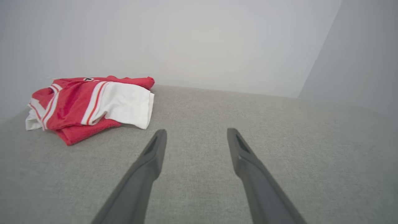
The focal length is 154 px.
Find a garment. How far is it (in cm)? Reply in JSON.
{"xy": [89, 103], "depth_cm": 26.2}
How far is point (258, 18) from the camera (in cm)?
55.4
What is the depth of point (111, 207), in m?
0.054
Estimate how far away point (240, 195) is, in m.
0.194
